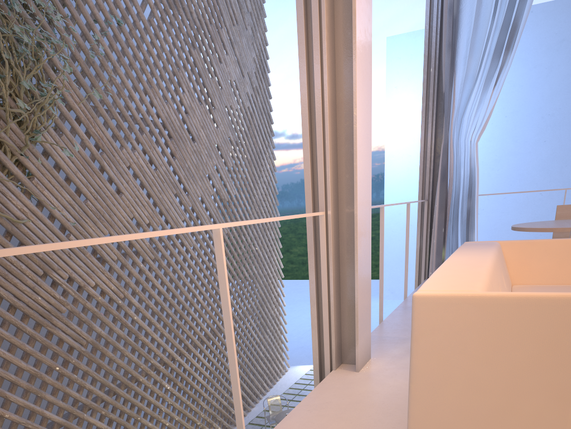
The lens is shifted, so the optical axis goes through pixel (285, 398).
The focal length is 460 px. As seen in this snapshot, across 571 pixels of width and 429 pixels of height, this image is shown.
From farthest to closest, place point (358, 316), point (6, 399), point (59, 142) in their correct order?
point (59, 142) → point (6, 399) → point (358, 316)

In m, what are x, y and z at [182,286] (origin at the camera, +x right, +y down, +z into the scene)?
(-0.75, -0.81, 3.33)

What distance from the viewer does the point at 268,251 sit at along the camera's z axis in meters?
4.90

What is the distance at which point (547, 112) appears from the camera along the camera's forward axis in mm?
7264

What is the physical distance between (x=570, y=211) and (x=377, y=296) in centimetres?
731

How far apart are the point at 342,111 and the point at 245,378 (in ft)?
11.0

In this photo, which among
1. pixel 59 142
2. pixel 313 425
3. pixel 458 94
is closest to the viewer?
pixel 313 425

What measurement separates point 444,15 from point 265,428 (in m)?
2.99

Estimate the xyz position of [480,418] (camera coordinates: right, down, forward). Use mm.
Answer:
(365, 35, 857)

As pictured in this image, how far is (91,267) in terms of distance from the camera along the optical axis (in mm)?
2478

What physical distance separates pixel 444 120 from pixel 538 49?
6.56m

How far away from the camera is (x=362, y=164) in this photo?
1286 millimetres

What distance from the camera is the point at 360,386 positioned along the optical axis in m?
1.36

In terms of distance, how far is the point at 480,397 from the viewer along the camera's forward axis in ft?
2.76

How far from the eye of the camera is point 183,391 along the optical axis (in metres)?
3.59

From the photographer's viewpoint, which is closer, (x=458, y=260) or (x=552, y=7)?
(x=458, y=260)

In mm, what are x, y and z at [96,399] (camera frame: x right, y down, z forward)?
(-1103, -1, 2680)

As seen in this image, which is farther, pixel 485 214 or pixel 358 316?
pixel 485 214

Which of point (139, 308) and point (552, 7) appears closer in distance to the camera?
point (139, 308)

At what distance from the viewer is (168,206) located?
313 centimetres

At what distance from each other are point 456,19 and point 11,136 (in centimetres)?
231

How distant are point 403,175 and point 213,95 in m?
5.84

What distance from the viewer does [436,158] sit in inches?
111
